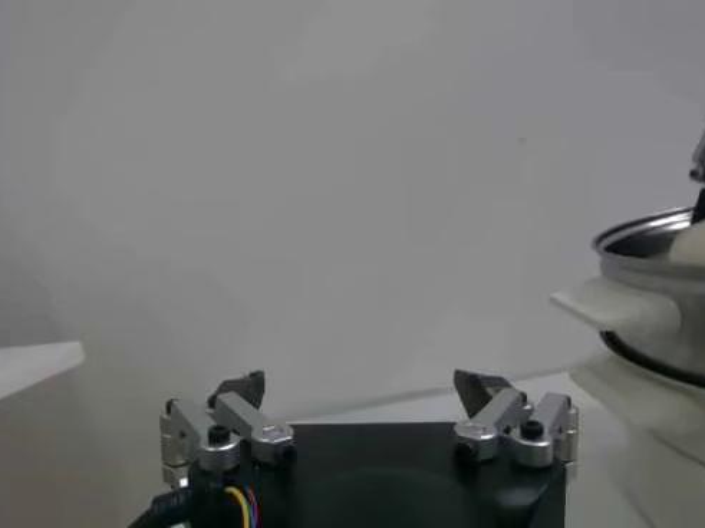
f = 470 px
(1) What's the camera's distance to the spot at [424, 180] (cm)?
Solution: Somewhere near 62.6 centimetres.
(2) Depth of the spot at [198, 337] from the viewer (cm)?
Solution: Estimated at 66.6 centimetres.
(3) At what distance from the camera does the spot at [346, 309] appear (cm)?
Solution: Maybe 65.6 centimetres.
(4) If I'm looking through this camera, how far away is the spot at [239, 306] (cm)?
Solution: The spot at [239, 306] sits about 65.8 centimetres away.
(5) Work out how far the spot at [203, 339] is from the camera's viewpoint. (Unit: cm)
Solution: It's 66.6 centimetres away.
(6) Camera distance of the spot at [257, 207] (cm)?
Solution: 63.5 centimetres from the camera.
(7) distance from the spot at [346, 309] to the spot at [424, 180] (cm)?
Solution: Around 20.3 centimetres.
